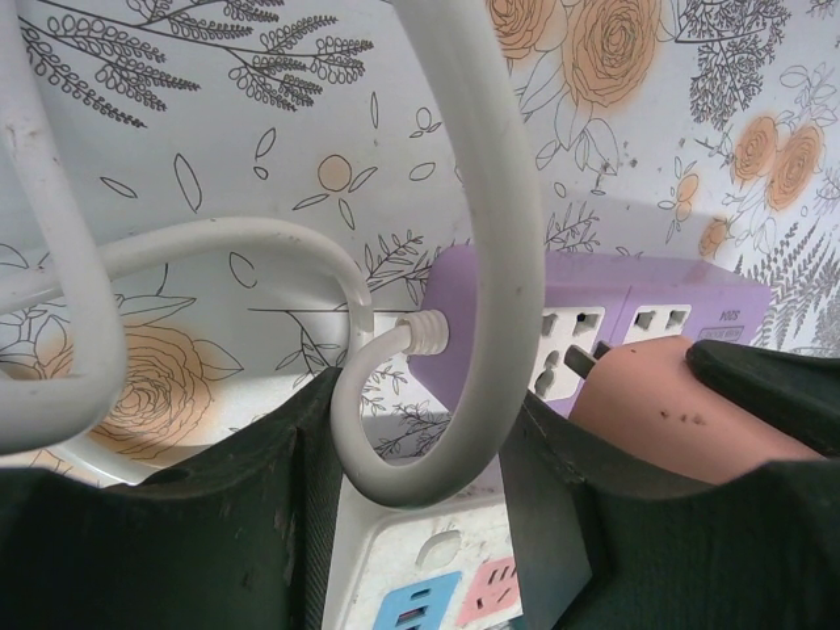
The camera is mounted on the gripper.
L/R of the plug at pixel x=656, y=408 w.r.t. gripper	right
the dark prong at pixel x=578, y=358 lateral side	right
